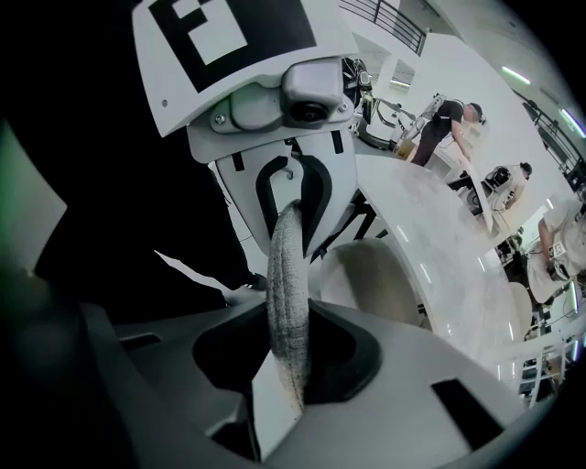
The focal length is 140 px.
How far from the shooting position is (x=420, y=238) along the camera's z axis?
206 mm

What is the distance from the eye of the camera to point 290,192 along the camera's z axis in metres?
1.349

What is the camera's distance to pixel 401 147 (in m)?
2.468

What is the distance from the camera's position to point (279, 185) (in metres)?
1.386

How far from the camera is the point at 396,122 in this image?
2.109m

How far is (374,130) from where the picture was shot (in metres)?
2.387
